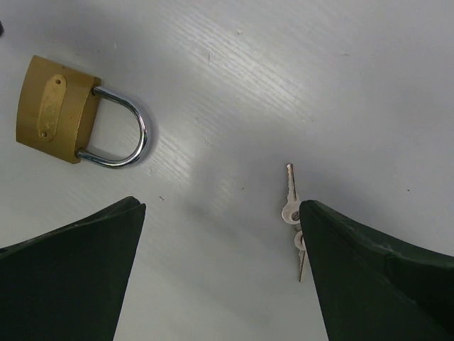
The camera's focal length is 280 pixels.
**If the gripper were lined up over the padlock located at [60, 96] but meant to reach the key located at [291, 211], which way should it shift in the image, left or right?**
right

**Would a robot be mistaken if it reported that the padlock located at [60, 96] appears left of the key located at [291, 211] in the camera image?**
no

